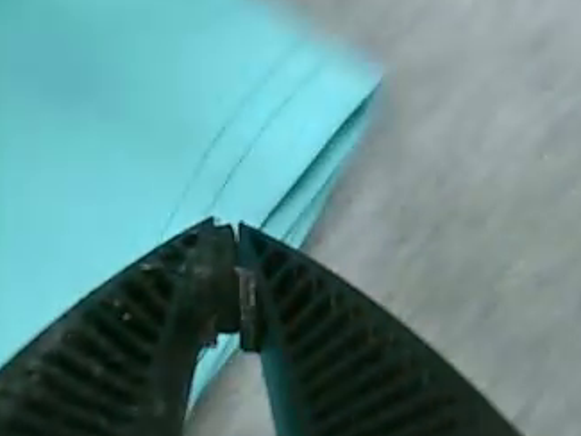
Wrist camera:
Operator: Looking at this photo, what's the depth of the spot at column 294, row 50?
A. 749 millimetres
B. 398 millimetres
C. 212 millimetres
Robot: C
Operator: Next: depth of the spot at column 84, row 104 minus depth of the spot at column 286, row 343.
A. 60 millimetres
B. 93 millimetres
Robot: B
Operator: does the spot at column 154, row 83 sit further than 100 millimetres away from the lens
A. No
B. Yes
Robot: B
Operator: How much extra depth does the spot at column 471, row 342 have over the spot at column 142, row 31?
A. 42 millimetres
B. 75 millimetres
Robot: A
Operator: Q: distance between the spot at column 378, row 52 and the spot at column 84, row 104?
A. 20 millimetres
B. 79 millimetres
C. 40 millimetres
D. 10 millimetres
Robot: B
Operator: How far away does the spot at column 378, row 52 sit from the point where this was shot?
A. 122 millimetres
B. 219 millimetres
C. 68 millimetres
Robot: B
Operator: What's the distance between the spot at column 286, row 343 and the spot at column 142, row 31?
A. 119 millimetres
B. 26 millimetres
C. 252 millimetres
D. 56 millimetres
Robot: A
